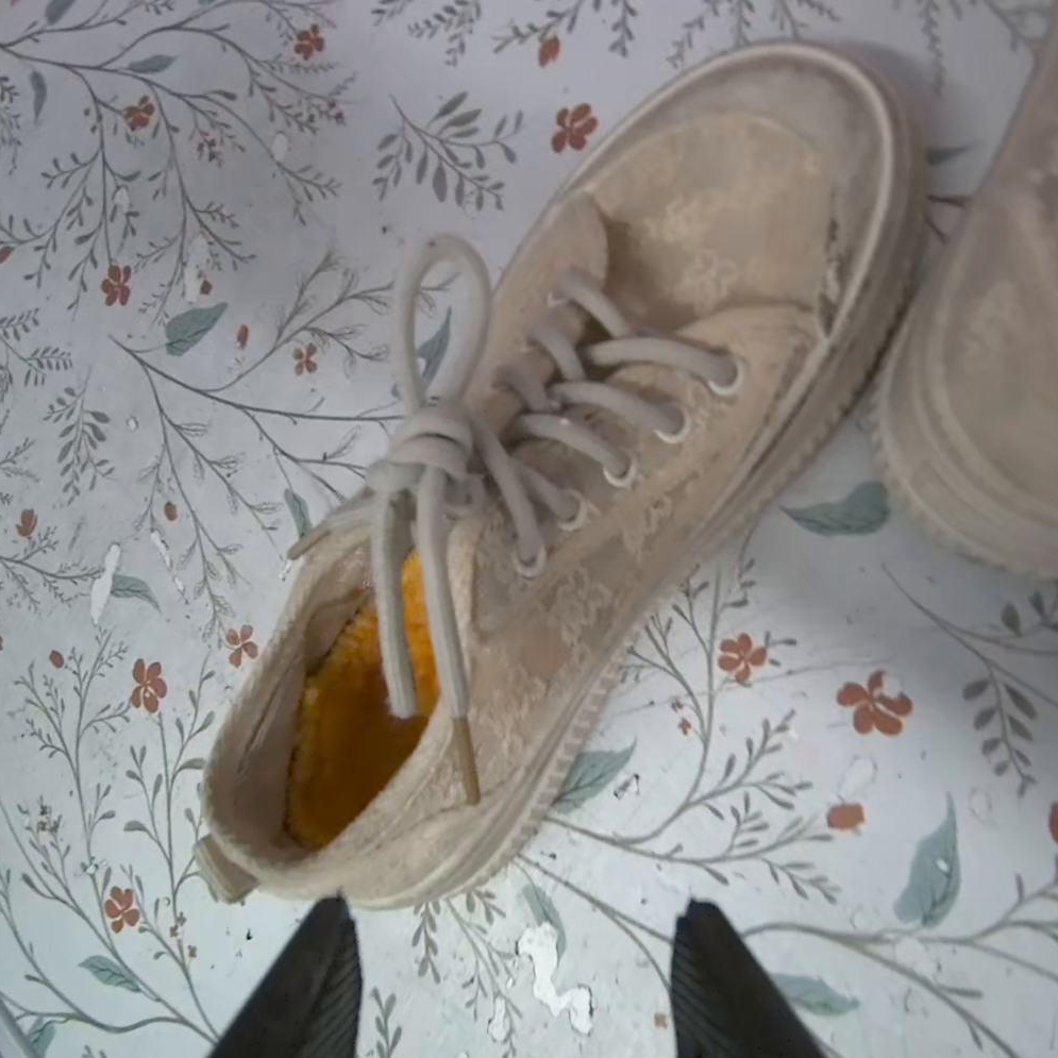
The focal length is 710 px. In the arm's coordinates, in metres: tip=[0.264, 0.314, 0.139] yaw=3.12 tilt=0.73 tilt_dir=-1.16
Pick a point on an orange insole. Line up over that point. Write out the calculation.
Orange insole: at (355, 732)
Going straight down, the gripper lands at: (666, 806)
Error right in the picture ≈ -0.068 m
Error up in the picture ≈ 0.022 m
Picture right, in the arm's axes = (cos(yaw), sin(yaw)) = (cos(3.12), sin(3.12)) = (-1.000, 0.022)
Picture up, in the arm's axes = (-sin(yaw), cos(yaw)) = (-0.022, -1.000)
Move = error right × picture right + error up × picture up = -0.068 × (-1.000, 0.022) + 0.022 × (-0.022, -1.000) = (0.068, -0.023) m
New position = tip + move = (0.264, 0.314) + (0.068, -0.023) = (0.332, 0.291) m
Length of the move = √(0.068² + (-0.023)²) = 0.072 m
Lined up before the move (within 0.02 m)? 0.072 ≥ 0.02, so no
